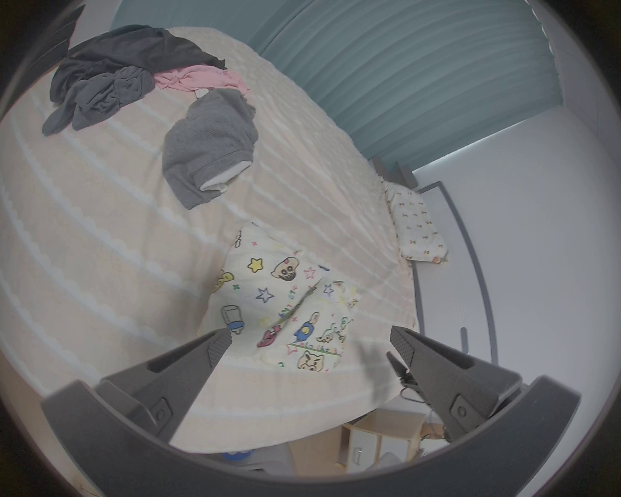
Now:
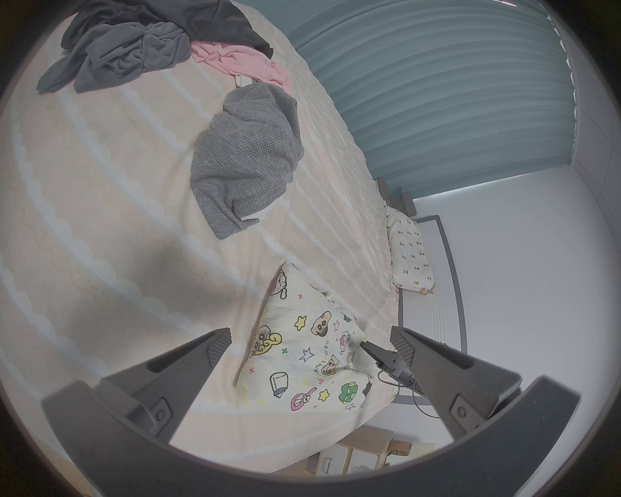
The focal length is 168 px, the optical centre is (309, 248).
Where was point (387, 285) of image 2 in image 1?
[394, 258]
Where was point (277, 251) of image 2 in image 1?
[241, 216]
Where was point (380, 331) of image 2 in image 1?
[388, 302]
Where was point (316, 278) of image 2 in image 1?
[288, 241]
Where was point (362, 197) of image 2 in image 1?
[349, 172]
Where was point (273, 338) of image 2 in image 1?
[224, 276]
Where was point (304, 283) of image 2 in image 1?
[261, 235]
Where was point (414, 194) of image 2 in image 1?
[412, 166]
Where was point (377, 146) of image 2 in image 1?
[363, 125]
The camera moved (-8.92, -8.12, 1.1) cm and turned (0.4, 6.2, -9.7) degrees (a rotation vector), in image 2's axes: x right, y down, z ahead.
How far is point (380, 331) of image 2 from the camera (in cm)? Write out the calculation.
Same point in image 1: (388, 302)
Lens distortion: too large to triangulate
Depth ≈ 62.4 cm
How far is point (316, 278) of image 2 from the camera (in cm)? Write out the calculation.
Same point in image 1: (288, 241)
Lens distortion: small
Corrected for the turn = (288, 241) rotated by (-0.4, -6.2, 9.7) degrees = (271, 237)
Parallax in x = 271 - 316 = -45 px
Pixels from centre = 271 - 309 = -38 px
Depth = (focal length × move right - pixels from centre × move ahead) / parallax = (168 × (-8.92) - (-38) × 1.1) / (-45) = (-1498.56 - (-41.8)) / (-45) = -1456.76 / (-45) = 32.4 cm
